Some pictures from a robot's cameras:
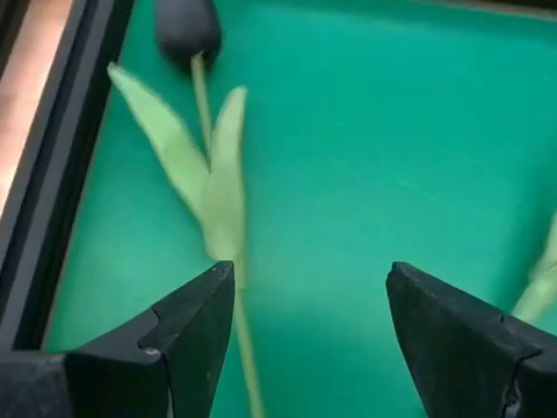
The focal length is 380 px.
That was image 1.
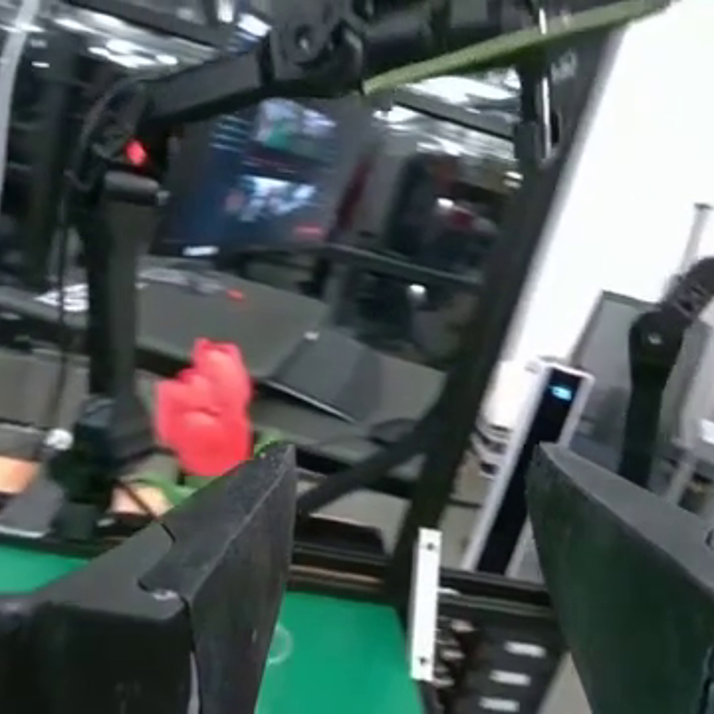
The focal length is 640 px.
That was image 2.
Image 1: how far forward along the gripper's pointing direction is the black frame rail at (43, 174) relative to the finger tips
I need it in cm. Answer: 6.7 cm
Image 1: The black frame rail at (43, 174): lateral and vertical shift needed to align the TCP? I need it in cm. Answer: Left 11.1 cm and up 1.4 cm
